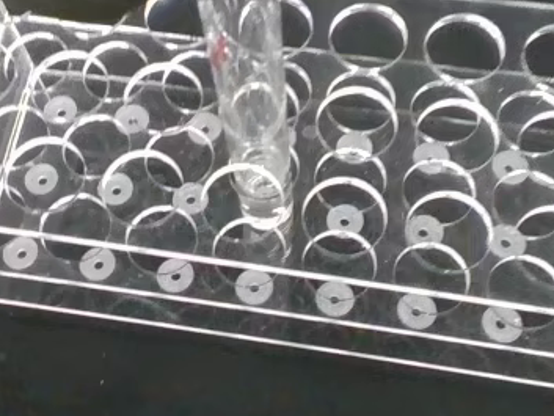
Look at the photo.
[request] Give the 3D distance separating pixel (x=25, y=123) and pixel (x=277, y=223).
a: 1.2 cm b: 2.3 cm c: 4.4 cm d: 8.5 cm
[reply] d
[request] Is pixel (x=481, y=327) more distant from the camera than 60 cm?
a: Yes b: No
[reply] b
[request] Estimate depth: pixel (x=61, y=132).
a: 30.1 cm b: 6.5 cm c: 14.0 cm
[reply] a
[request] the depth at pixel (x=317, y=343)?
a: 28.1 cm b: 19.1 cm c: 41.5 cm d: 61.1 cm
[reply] a
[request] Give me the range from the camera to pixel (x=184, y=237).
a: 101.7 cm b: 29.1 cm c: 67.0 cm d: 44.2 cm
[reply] b
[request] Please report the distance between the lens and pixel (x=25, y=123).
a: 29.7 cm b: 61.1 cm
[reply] a
